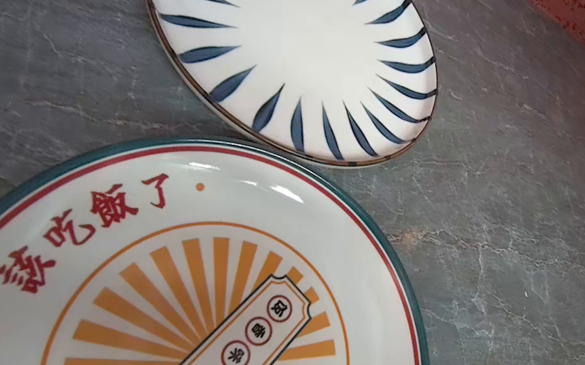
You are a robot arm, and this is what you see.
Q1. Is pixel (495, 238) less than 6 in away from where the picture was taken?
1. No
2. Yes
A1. 1.

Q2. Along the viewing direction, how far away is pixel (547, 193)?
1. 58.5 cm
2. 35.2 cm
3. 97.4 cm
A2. 2.

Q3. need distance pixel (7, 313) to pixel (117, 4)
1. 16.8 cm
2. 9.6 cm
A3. 1.

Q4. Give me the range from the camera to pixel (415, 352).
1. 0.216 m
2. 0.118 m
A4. 1.

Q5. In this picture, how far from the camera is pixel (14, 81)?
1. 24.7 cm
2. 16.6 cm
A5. 1.

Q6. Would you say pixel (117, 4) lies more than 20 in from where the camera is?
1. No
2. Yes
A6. 1.

